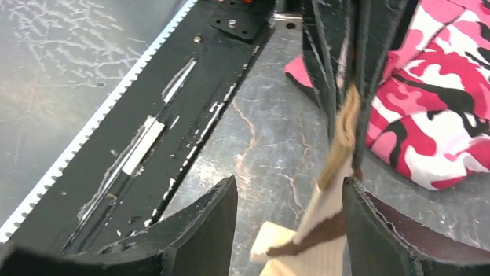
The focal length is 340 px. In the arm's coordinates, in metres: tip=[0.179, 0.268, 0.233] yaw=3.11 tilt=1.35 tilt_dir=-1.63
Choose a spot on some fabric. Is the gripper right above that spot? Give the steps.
Fabric: pixel (472, 68)
Going straight down, the gripper lands at: (263, 257)
Error right in the image ≈ 0.255 m
Error up in the image ≈ 0.231 m
Image right, in the arm's axes = (cos(yaw), sin(yaw)) = (cos(3.11), sin(3.11)) = (-1.000, 0.032)
Image up, in the arm's axes = (-sin(yaw), cos(yaw)) = (-0.032, -1.000)
Move = error right * image right + error up * image up = 0.255 * (-1.000, 0.032) + 0.231 * (-0.032, -1.000) = (-0.262, -0.223) m
Goal = tip + move = (0.179, 0.268) + (-0.262, -0.223) = (-0.083, 0.045) m
Distance to move = sqrt((-0.262)^2 + (-0.223)^2) = 0.344 m
Lined up (within 0.02 m)? 0.344 >= 0.02, so no
